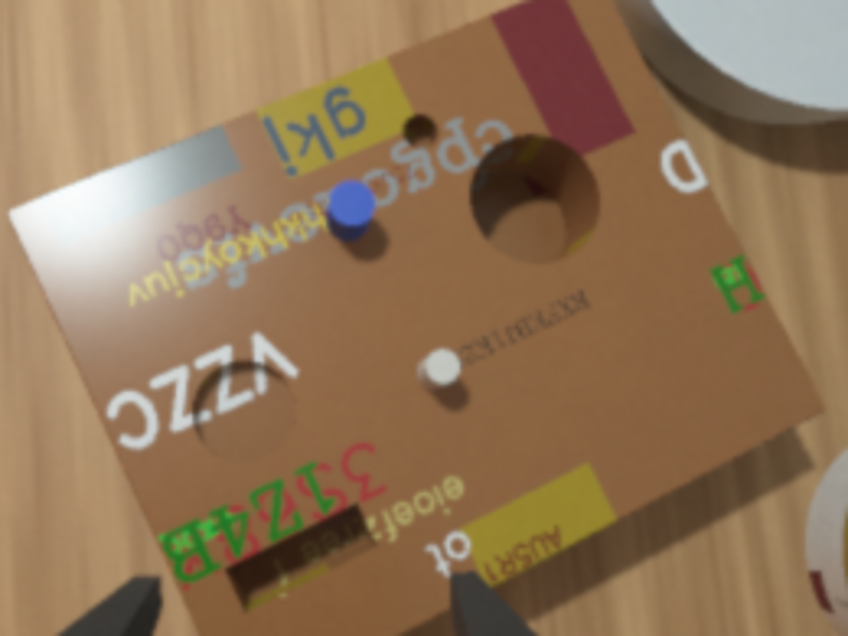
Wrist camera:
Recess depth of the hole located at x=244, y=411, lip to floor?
0.5 cm
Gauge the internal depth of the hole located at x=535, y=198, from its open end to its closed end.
2.4 cm
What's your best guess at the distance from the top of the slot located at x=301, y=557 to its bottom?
1.5 cm
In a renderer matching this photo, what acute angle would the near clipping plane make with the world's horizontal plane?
15 deg
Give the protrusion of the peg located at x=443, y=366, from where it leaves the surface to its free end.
1.1 cm
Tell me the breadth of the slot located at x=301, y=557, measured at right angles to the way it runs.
1.0 cm
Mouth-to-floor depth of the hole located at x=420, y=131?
0.8 cm
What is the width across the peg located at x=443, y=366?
0.7 cm
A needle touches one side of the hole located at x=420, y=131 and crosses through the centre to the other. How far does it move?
0.8 cm
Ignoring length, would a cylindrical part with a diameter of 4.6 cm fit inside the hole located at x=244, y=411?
no
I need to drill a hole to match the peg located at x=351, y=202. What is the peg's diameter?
1.0 cm
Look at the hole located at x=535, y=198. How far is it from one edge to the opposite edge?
3.1 cm
